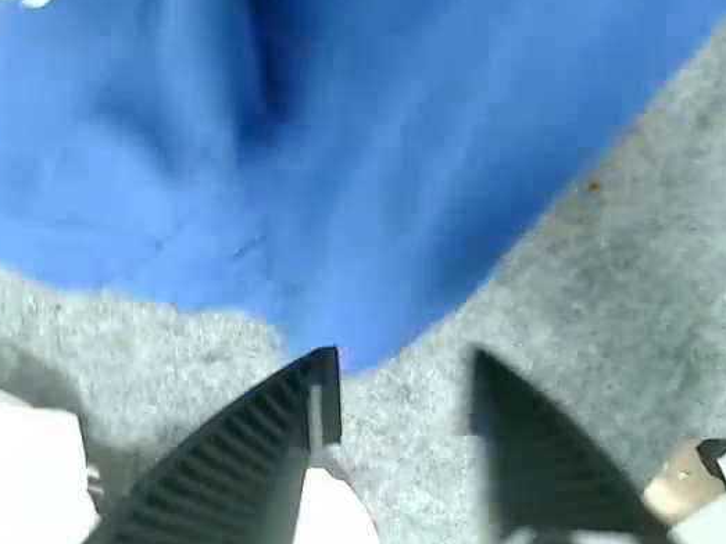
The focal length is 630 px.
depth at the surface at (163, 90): 170 mm
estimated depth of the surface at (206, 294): 207 mm
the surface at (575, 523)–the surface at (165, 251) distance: 149 mm
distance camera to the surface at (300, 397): 116 mm
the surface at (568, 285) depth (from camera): 207 mm
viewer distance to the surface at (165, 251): 196 mm
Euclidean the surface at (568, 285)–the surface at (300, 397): 123 mm
